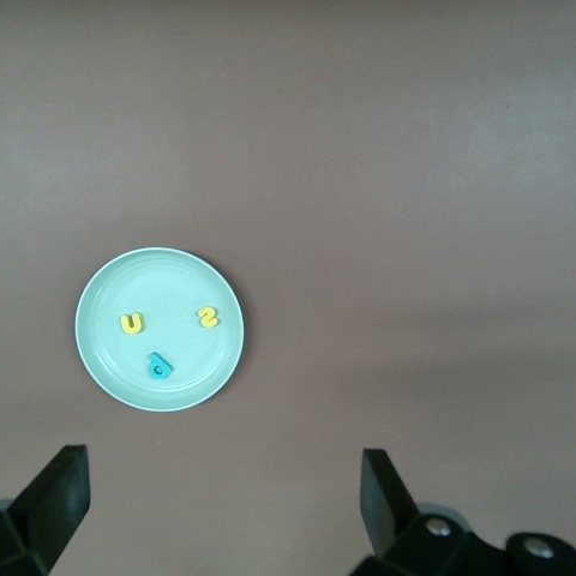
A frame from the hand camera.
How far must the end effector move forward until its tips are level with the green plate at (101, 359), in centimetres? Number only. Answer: 40.0
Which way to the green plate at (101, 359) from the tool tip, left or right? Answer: left
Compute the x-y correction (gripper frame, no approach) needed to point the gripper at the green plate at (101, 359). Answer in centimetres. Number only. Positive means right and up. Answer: (-17.9, -7.2)
